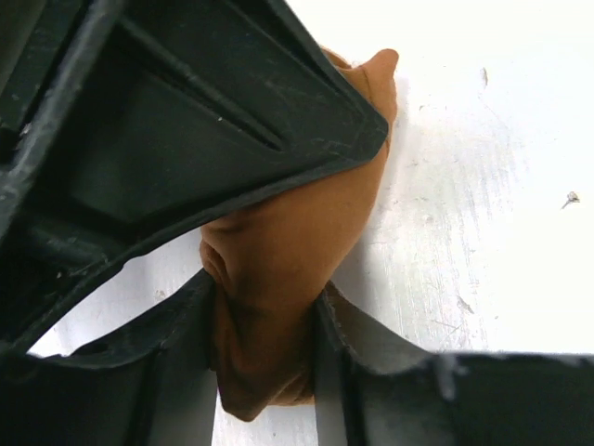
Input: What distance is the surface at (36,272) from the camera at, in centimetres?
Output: 7.2 centimetres
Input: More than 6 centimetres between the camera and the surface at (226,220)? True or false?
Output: true
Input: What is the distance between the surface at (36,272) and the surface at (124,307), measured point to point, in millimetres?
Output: 106 millimetres
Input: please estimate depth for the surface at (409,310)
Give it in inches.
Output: 5.7 inches
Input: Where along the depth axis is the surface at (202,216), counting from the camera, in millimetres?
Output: 89 millimetres
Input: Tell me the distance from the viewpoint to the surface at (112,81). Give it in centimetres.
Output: 7.3 centimetres
